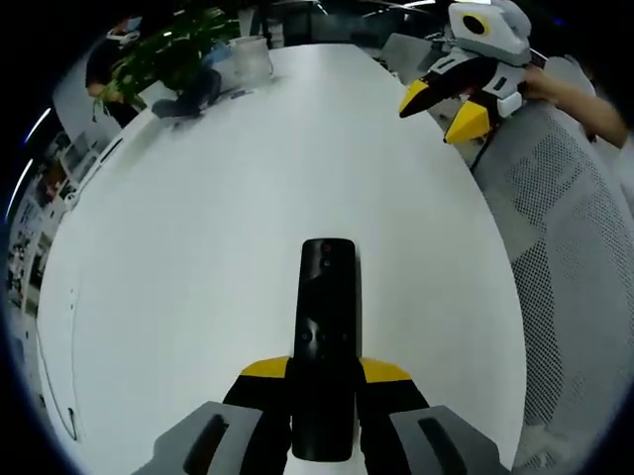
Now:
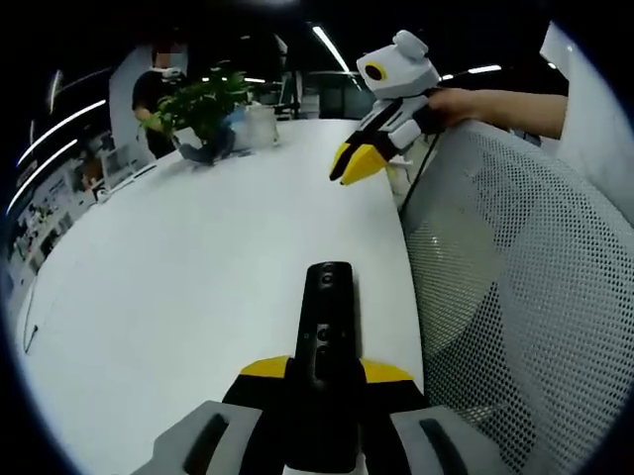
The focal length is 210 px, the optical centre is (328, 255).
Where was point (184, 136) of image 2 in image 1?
[154, 91]
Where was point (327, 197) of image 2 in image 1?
[393, 147]
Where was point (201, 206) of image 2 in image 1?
[219, 176]
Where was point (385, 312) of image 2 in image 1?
[502, 295]
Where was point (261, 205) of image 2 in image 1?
[316, 163]
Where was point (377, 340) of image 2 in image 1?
[503, 324]
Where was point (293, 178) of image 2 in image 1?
[332, 119]
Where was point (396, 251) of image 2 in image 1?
[490, 224]
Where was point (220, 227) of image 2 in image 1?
[275, 206]
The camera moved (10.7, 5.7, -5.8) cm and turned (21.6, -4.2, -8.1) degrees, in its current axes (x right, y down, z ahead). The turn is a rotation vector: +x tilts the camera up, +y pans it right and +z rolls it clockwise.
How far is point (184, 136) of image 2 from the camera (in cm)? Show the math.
Match in image 1: (154, 91)
Lens distortion: too large to triangulate
Depth ≈ 44.7 cm
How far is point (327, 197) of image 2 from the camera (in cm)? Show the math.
Match in image 1: (393, 147)
Lens distortion: too large to triangulate
Depth ≈ 29.7 cm
